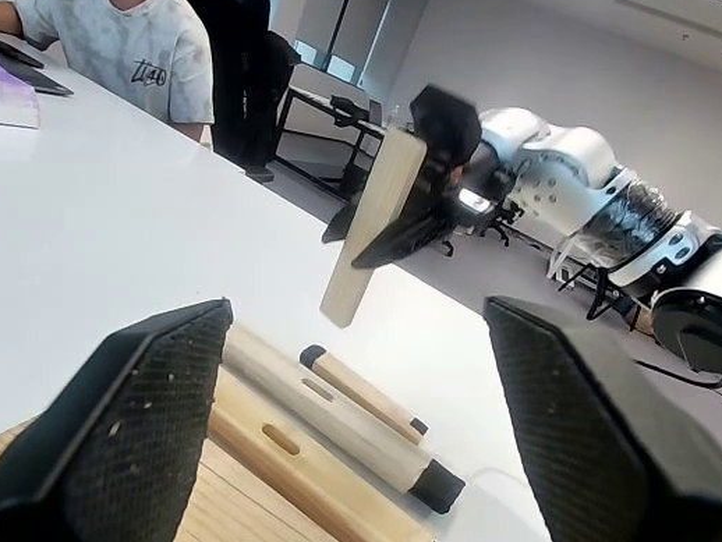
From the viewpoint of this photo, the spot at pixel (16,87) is 22.1 inches away.
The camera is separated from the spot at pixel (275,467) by 10.3 inches.
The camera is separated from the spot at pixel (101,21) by 37.7 inches.
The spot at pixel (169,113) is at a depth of 39.9 inches.
